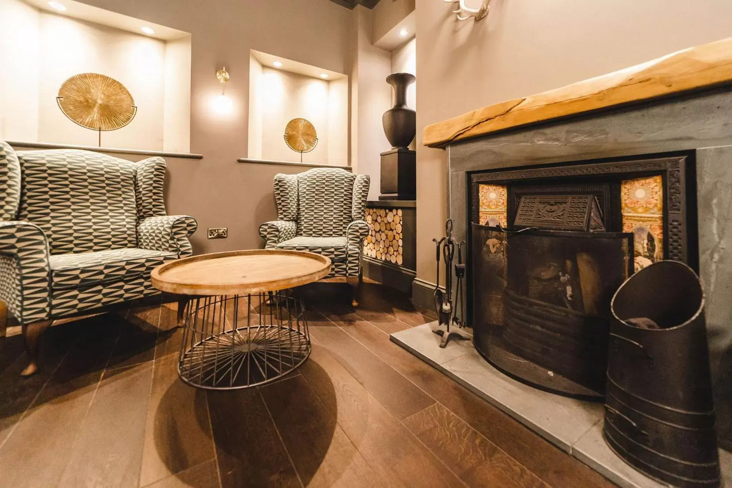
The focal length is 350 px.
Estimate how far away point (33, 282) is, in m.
1.552
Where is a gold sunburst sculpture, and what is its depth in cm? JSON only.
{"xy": [97, 102], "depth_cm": 258.9}
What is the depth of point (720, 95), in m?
1.157
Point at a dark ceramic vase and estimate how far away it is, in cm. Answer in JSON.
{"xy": [400, 113], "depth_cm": 278.4}
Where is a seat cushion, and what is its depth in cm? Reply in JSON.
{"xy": [103, 266], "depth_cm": 173.4}
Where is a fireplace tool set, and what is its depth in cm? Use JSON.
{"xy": [446, 296], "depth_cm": 188.5}
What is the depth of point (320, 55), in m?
3.372
